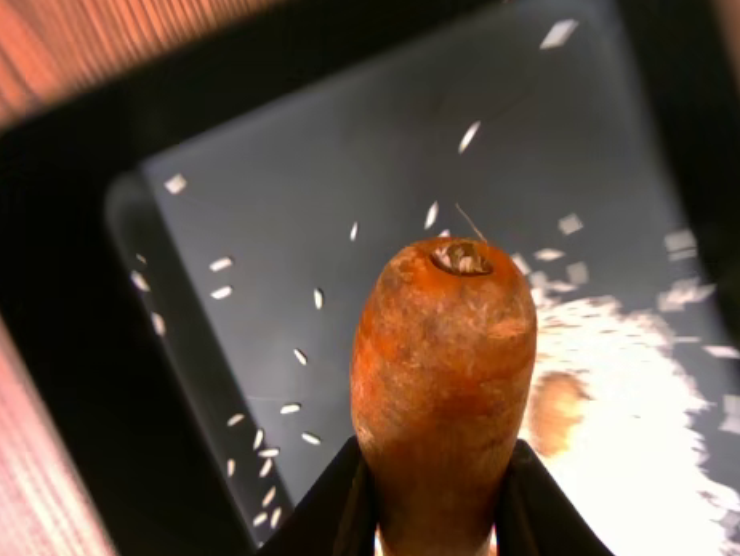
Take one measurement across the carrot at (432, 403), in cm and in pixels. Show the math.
True size ≈ 2.6 cm
Edges: (352, 395), (522, 412)
Size in the image = √((522 − 352)² + (412 − 395)²) = 171 px
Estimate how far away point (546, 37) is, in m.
0.149
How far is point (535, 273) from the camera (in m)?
0.156
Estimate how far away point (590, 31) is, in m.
0.148
